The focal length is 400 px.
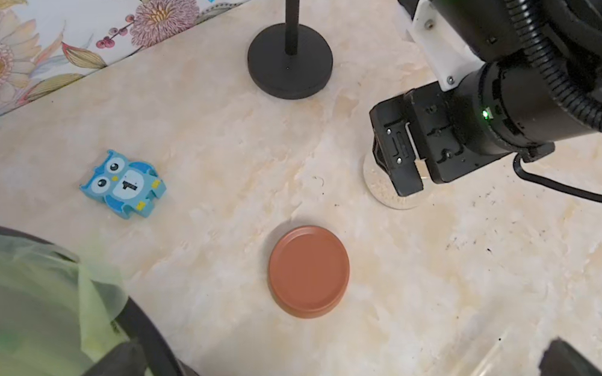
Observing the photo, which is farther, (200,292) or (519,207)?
(519,207)

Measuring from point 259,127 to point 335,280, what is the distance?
191 mm

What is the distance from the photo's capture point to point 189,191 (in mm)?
456

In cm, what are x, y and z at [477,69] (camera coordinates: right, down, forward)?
(11.9, -7.5, 25.5)

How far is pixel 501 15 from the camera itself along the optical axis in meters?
0.17

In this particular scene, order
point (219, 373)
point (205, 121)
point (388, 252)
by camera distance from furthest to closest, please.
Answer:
point (205, 121), point (388, 252), point (219, 373)

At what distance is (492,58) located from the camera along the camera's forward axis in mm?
187

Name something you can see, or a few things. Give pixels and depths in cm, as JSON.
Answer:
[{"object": "blue owl toy", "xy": [123, 186], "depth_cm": 43.4}, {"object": "worktop", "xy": [460, 285], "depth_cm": 43.1}]

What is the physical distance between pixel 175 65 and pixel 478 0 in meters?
0.43

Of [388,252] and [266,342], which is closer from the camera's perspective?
[266,342]

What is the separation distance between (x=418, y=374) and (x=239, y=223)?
225mm

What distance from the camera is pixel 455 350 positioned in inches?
16.08

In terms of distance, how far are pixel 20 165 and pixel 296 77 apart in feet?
1.01

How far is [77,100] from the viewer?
19.33 inches

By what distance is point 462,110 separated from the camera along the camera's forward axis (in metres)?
0.25

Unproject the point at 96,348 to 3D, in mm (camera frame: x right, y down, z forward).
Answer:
(-66, 48, 148)

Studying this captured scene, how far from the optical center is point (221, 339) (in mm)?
406

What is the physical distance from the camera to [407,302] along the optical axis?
16.64 inches
